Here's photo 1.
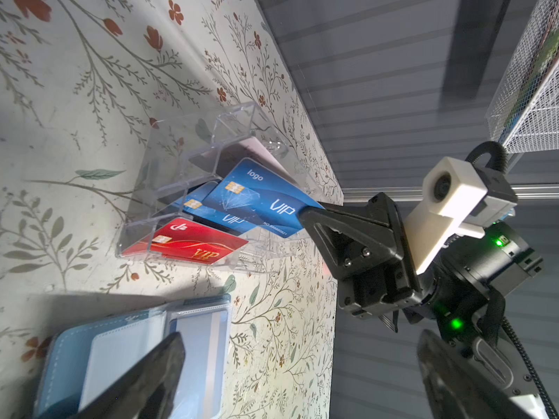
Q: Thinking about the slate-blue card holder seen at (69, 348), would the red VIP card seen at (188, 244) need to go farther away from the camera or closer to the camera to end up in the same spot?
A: closer
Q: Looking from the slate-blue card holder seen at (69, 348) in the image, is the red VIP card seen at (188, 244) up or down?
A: up
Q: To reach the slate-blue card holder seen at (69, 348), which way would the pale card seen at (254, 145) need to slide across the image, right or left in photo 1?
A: left
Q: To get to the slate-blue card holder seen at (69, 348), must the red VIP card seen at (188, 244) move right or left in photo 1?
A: left
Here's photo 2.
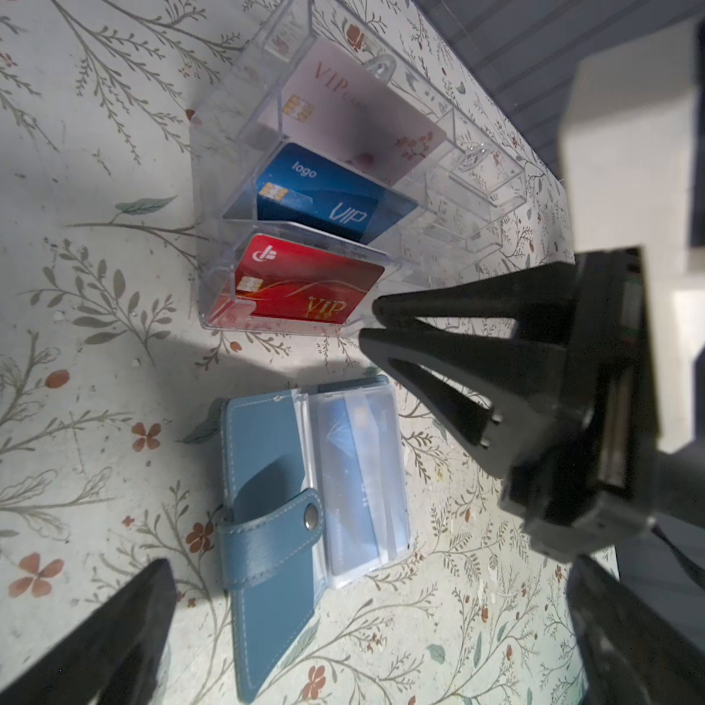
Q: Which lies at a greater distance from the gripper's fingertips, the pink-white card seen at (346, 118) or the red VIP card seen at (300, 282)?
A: the pink-white card
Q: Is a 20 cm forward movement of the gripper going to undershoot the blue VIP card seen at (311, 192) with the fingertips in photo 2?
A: nope
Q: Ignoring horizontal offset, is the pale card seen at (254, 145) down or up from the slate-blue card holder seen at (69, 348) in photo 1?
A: up
